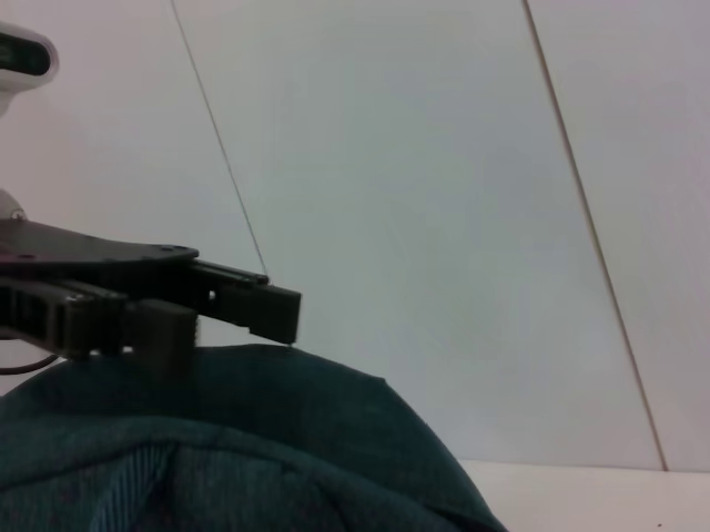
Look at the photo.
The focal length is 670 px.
Would the spot at 506,288 be farther from the viewpoint than the spot at 655,110?
Answer:
Yes
Can you tell how far the spot at 477,98 is from the camera? Round it. Spell it out.
Answer:
Forty-six centimetres
What's the distance from my viewpoint to the spot at 534,126? Round it. Spell it out.
Answer:
Forty-four centimetres
i need the depth for the spot at 569,346
Round it. Spell it out.
Answer:
Forty-seven centimetres
